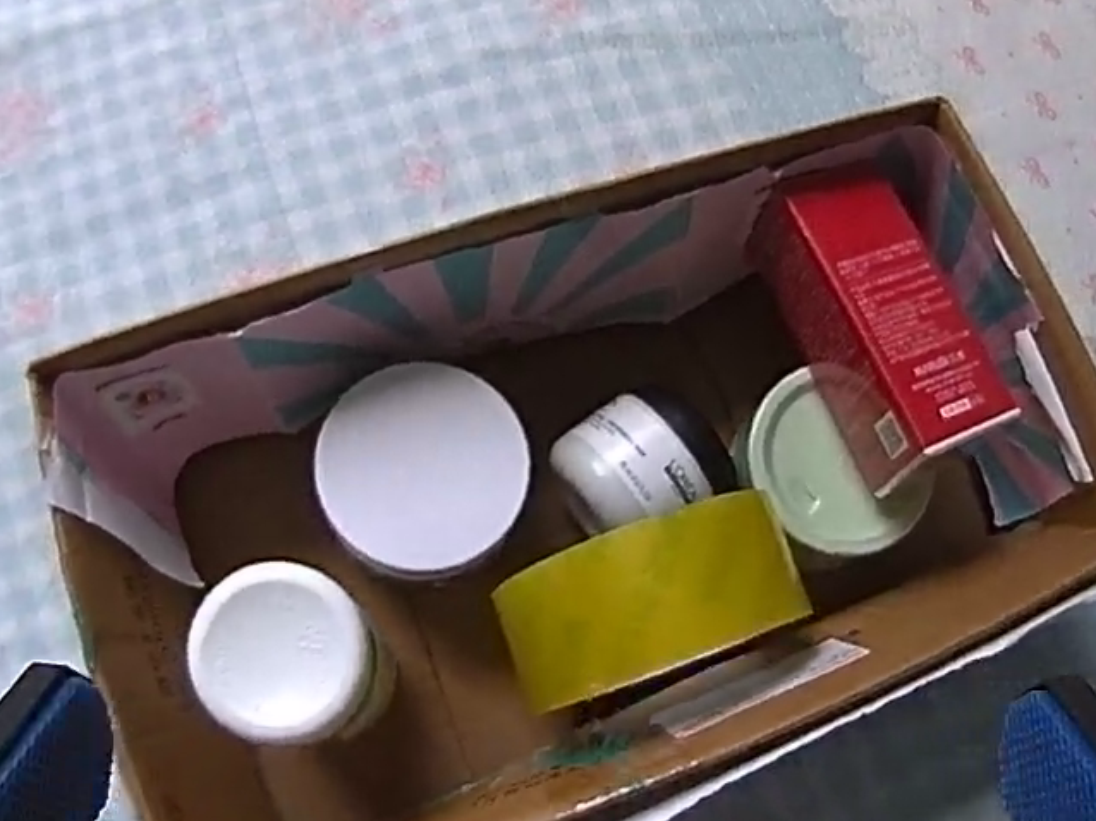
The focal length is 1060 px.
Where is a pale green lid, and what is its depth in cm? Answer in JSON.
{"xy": [794, 454], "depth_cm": 36.2}
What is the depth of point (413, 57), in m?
0.443
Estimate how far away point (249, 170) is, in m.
0.425
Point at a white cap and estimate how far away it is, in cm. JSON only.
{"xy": [421, 462], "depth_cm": 33.8}
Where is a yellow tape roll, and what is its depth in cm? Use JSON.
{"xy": [660, 595], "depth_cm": 29.8}
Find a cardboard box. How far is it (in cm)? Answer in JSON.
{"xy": [174, 431], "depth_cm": 35.9}
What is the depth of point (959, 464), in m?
0.403
